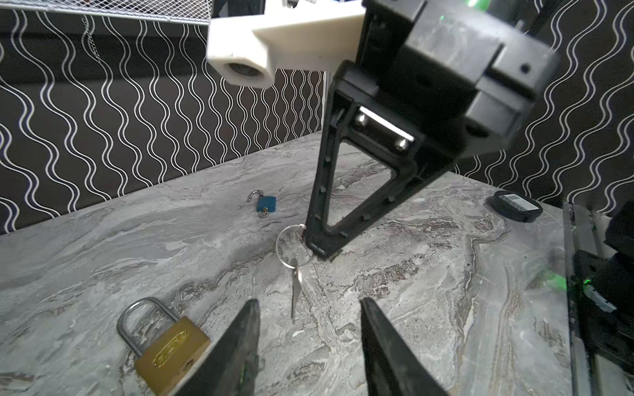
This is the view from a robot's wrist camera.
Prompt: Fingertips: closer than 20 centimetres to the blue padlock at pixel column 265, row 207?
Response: Nope.

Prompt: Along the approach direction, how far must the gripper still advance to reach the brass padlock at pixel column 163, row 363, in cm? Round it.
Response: 6 centimetres.

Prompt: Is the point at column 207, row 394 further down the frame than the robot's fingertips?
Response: Yep.

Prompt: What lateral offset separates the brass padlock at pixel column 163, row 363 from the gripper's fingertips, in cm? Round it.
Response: 15 centimetres to the left.

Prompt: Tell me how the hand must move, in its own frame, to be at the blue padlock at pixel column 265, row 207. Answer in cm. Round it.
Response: 9 centimetres to the left / 15 centimetres down / 32 centimetres forward.

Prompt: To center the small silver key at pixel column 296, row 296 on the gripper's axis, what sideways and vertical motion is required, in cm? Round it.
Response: 2 centimetres to the left / 17 centimetres down.

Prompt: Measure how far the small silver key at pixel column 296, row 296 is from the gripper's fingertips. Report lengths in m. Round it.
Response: 0.22 metres.

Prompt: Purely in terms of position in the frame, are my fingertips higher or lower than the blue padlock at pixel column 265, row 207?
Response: Lower.

